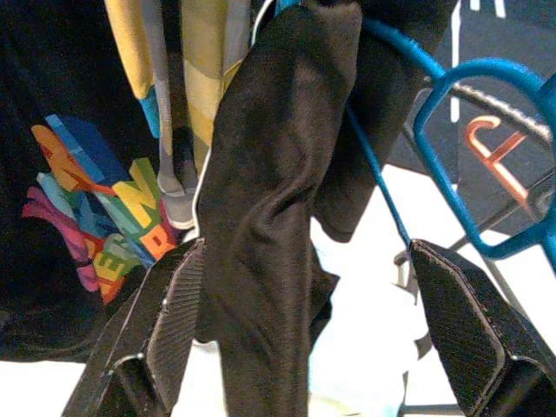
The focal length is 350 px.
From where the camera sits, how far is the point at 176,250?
0.332 feet

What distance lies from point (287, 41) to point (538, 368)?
117 millimetres

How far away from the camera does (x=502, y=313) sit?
7.7 cm

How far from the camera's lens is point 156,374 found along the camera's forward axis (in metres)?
0.073

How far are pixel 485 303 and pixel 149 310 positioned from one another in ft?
0.248

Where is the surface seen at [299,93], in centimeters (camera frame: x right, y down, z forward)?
(0.9, -4.1, 13.0)

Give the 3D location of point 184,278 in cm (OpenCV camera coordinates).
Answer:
(-2.4, 2.0, 9.2)

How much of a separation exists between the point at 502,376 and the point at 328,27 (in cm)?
10.9

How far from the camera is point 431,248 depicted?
105mm

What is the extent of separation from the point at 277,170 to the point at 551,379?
103 millimetres

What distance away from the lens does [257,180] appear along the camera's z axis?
0.149 meters

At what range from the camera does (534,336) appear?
73 mm

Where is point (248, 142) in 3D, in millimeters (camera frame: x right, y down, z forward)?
(-12, -26, 147)

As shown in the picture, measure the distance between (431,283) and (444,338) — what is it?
1.6cm

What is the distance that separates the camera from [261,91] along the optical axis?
137mm

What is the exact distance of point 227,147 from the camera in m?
0.154

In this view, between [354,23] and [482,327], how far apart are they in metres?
0.101

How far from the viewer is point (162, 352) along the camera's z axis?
0.075 metres
